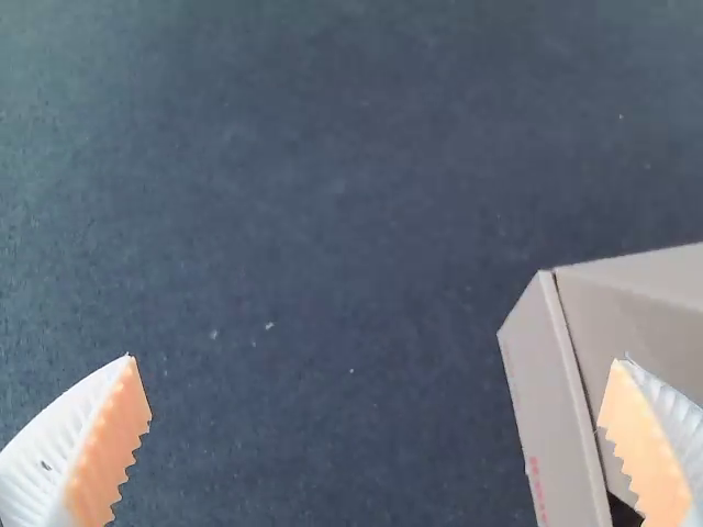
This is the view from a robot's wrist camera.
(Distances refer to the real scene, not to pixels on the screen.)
Prompt: how far is it pixel <274, 327> to pixel <347, 103>
Don't use digits.
Response: One hundred sixty-three millimetres.

Prompt: How far apart are pixel <576, 323> and pixel <181, 199> in real space, point to point? Don't use digits.
Response: Two hundred forty-nine millimetres.

Prompt: Which is farther out, pixel <601, 182> or pixel <576, 323>?
Response: Pixel <601, 182>.

Prompt: Is pixel <515, 67> at a shallower depth than pixel <274, 327>? Write 1 for yes and 0 for no.
Response: 0

Prompt: Could you estimate how far pixel <347, 103> is from the camera? Don't use digits.
Response: Three hundred ninety-eight millimetres.

